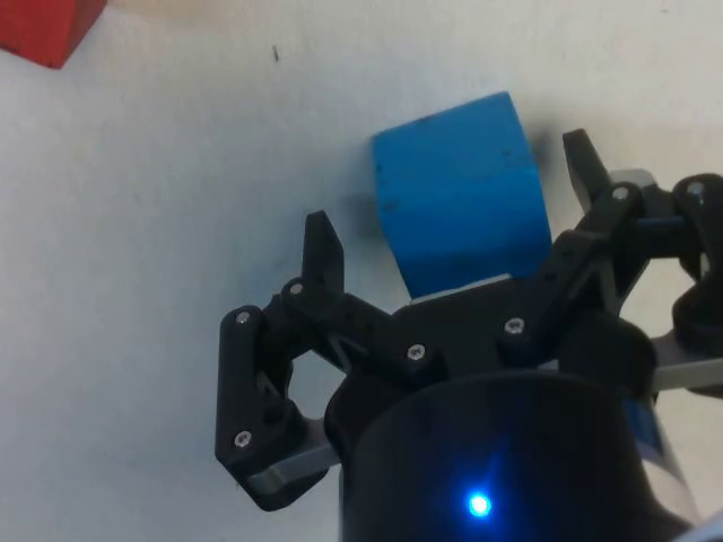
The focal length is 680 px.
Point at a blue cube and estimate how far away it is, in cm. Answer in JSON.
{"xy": [458, 191], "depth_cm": 20.6}
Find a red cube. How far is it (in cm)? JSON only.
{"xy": [40, 24], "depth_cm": 17.5}
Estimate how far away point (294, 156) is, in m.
0.255
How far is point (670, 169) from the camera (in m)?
0.261
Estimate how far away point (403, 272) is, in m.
0.223
